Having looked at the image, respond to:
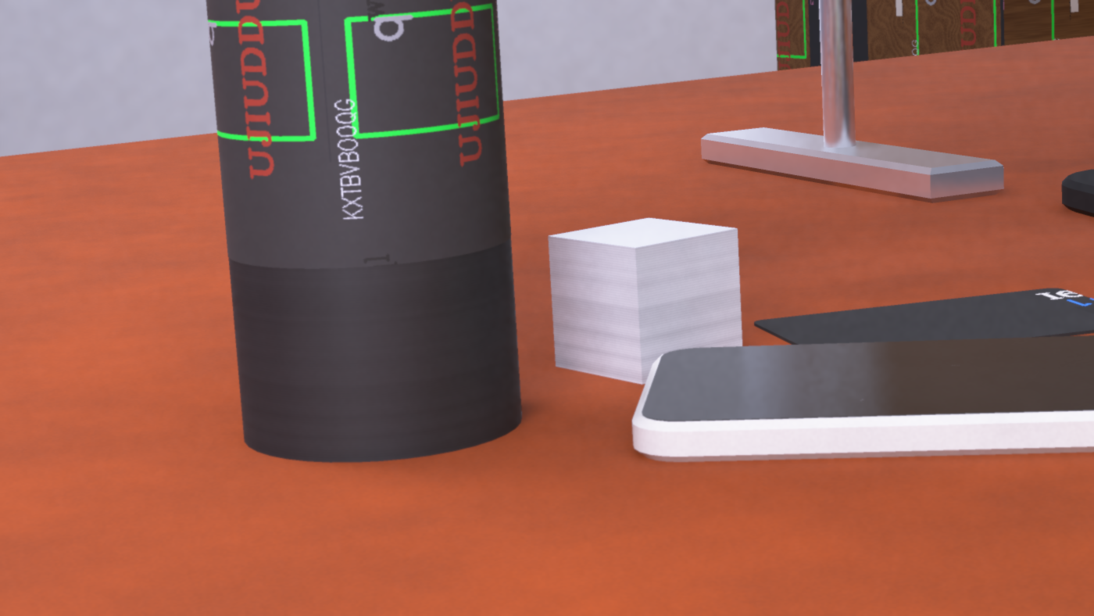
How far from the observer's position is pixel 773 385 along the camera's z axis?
46.2 centimetres

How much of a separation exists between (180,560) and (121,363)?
18.1cm

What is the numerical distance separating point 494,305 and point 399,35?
0.061m

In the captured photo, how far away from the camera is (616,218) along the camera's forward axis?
761 millimetres

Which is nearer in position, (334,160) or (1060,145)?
(334,160)

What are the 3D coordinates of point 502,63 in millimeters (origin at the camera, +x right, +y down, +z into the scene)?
(-62, -342, 3118)

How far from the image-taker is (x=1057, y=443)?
1.395ft

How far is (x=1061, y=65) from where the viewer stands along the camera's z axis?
122.7 cm

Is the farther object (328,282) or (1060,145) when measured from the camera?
(1060,145)

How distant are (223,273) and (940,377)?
29.9 centimetres

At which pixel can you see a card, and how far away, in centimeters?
(945, 320), 55.4 centimeters

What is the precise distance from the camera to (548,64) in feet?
10.176

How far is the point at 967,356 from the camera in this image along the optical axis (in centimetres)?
47.7

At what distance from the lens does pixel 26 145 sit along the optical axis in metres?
3.335

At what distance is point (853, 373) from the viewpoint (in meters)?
0.468

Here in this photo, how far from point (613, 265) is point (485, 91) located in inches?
2.74

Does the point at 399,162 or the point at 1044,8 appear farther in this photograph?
the point at 1044,8

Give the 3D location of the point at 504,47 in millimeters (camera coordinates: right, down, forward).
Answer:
(-60, -364, 3113)
